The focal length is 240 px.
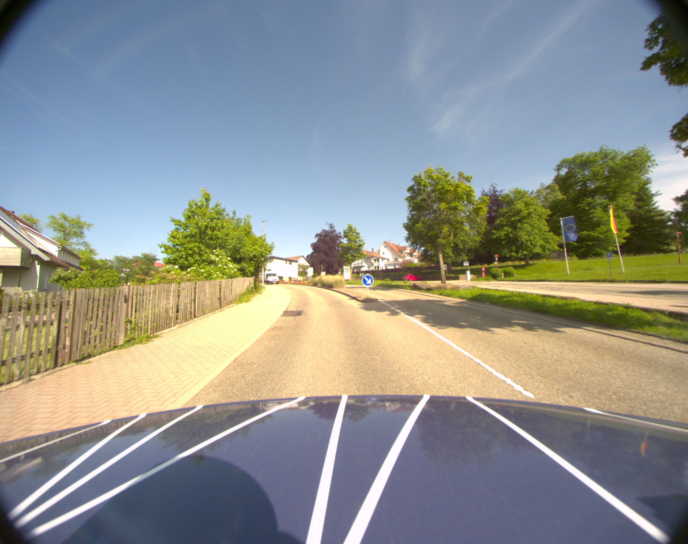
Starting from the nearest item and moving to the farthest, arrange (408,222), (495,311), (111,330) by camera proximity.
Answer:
(111,330) < (495,311) < (408,222)

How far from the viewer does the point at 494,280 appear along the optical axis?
35872 mm

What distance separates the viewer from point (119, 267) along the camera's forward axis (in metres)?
50.4

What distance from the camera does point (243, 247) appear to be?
568 inches

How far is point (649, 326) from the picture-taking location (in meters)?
5.67

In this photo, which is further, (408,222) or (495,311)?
(408,222)

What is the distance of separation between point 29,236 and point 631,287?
1985 inches

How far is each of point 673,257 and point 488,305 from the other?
44.4m

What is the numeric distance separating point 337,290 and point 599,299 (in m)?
15.8

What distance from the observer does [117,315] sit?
4894 mm

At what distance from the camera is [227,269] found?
44.6 feet

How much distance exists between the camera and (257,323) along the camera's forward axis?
8.07 metres

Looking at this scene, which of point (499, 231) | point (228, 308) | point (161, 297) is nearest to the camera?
point (161, 297)

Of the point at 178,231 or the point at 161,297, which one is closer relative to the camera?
the point at 161,297

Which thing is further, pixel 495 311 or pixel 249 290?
pixel 249 290

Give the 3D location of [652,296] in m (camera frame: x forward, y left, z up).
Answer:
(12.84, -16.35, -1.14)

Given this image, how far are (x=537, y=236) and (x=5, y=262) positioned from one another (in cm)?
6031

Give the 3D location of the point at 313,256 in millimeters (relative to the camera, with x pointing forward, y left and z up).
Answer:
(77863, 10399, 5836)

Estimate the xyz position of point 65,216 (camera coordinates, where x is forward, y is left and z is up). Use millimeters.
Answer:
(45399, 52630, 10828)

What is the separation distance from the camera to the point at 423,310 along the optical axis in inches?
401

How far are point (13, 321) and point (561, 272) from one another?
44.4 meters

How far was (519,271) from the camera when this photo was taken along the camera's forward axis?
135ft

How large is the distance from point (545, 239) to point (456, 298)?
39.1 metres
